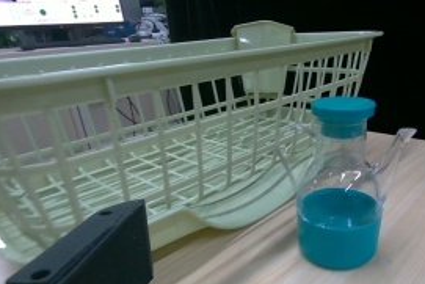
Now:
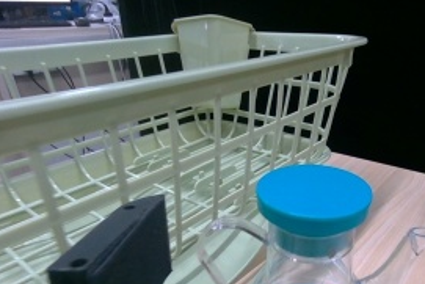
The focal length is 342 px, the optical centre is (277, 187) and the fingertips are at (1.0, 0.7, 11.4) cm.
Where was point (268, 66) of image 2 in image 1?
[309, 47]
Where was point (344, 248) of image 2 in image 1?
[360, 135]
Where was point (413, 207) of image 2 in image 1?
[423, 163]
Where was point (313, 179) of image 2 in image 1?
[342, 100]
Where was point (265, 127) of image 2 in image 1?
[308, 92]
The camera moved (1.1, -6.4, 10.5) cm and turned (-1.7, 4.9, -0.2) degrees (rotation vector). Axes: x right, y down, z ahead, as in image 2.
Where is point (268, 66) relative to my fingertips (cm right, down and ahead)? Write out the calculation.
Match in image 1: (309, 47)
Lens distortion: small
Without the rotation = (309, 47) rotated by (1.7, -4.9, 0.2) degrees = (280, 36)
Shift in y = 36 - 66 = -30 px
Pixels from centre = 36 - 187 = -151 px
Depth = (focal length · move down - pixels from centre · move ahead) / shift = (342 · (-6.4) - (-151) · 10.5) / (-30) = (-2188.8 - (-1585.5)) / (-30) = -603.3 / (-30) = 20.1 cm
Right of the camera = (x - centre x) · depth / focal length = (268 - 277) · 20.1 / 342 = -0.5 cm
Down from the camera = (y - centre y) · depth / focal length = (66 - 187) · 20.1 / 342 = -7.1 cm
Offset = (right, down, depth) - fingertips = (-0.5, -7.1, 20.1) - (1.0, 0.7, 11.4) = (-1.5, -7.8, 8.7) cm
Is that point where the fingertips would close? no
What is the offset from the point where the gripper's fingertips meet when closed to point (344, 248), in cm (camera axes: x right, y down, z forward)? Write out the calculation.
Match in image 1: (360, 135)
Lens distortion: small
Without the rotation = (360, 135) rotated by (1.7, -4.9, 0.2) degrees = (330, 126)
Shift in y = 126 - 248 = -122 px
Pixels from centre = 126 - 187 = -61 px
Depth = (focal length · move down - pixels from centre · move ahead) / shift = (342 · (-6.4) - (-61) · 10.5) / (-122) = (-2188.8 - (-640.5)) / (-122) = -1548.3 / (-122) = 12.7 cm
Right of the camera = (x - centre x) · depth / focal length = (344 - 277) · 12.7 / 342 = 2.5 cm
Down from the camera = (y - centre y) · depth / focal length = (248 - 187) · 12.7 / 342 = 2.3 cm
Offset = (right, down, depth) - fingertips = (2.5, 2.3, 12.7) - (1.0, 0.7, 11.4) = (1.5, 1.6, 1.3) cm
Is that point where the fingertips would close? no
